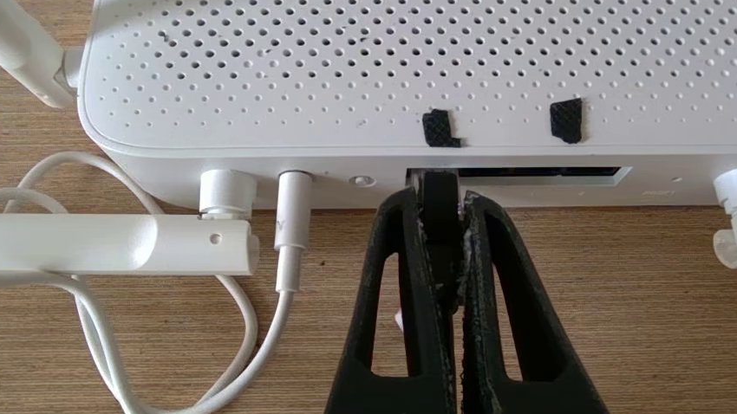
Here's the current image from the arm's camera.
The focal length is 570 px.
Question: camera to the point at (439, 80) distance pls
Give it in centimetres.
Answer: About 13.7 centimetres

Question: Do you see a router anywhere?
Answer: Yep

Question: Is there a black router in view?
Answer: Nope

